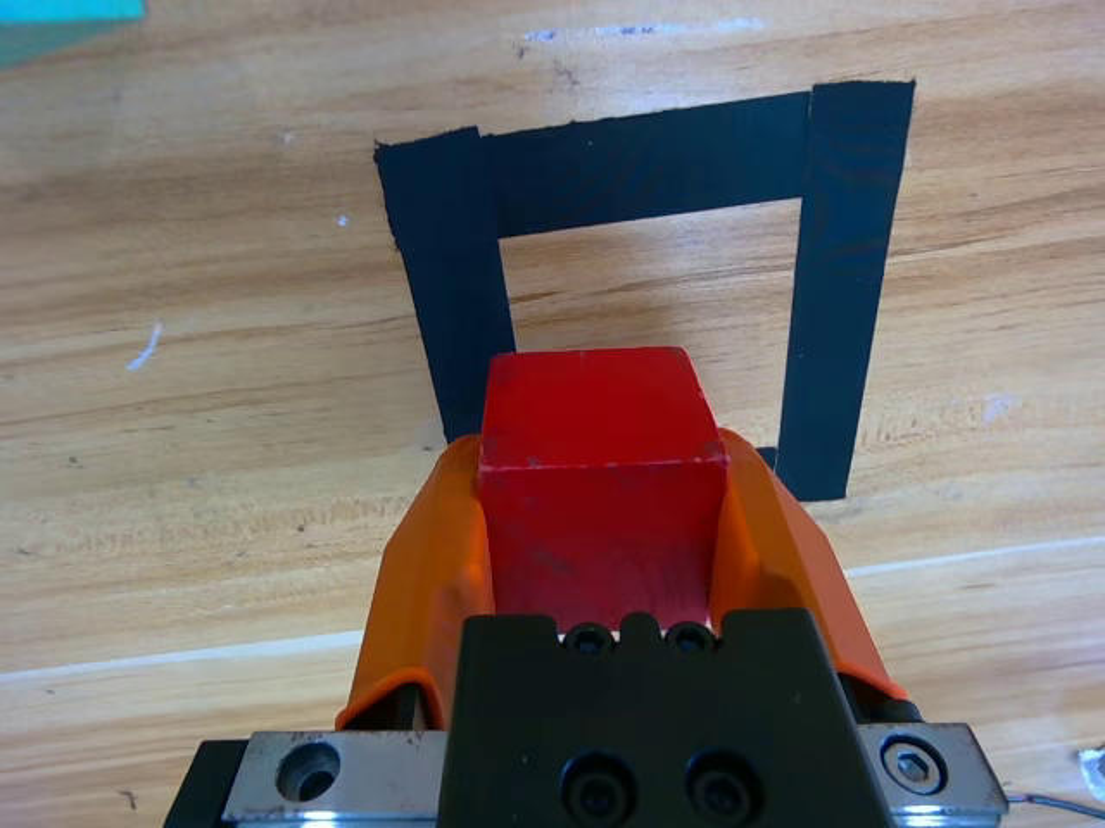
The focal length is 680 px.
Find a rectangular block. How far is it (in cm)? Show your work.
Position in the image: (605, 461)
Endpoints: (480, 494), (723, 484)
Size in pixels = sqrt((723 - 480)^2 + (494 - 484)^2) = 243 px
Physical size: about 3.9 cm
Distance from the camera = focal length * physical size / size in pixels = 680 * 3.9 / 243 = 10.9 cm
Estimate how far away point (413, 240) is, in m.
0.137
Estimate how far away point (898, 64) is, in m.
0.125
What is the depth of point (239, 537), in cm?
17.6
